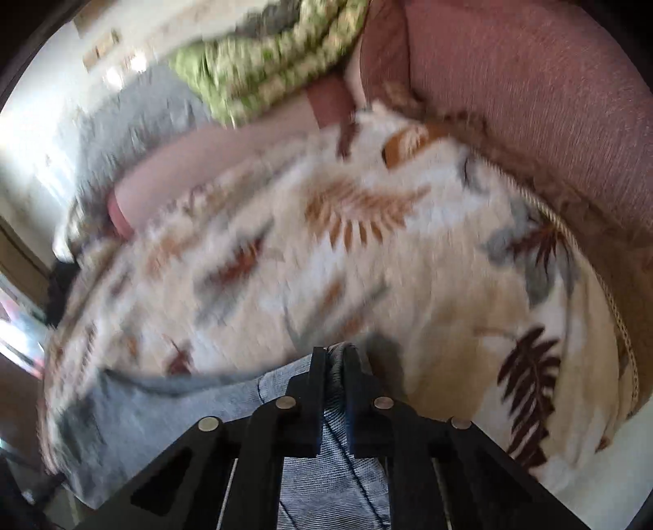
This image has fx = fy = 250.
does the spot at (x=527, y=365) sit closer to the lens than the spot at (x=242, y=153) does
yep
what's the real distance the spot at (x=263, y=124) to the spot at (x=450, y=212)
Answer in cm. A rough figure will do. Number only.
48
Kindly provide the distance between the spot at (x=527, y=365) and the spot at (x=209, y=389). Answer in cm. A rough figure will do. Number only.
28
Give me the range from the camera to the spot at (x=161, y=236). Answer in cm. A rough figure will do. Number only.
47
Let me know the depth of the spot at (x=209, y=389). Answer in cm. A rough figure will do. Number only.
21
